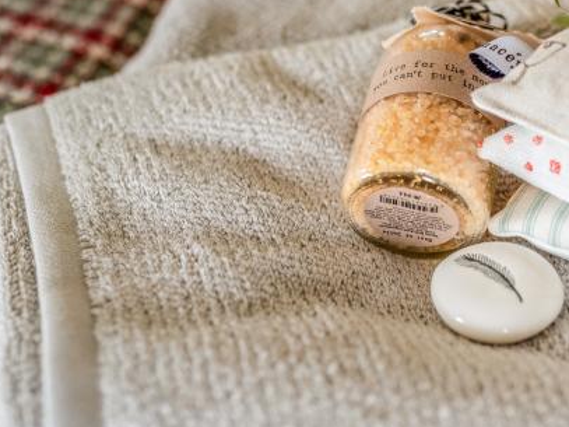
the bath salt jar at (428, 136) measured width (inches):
2
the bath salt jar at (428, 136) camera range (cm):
43
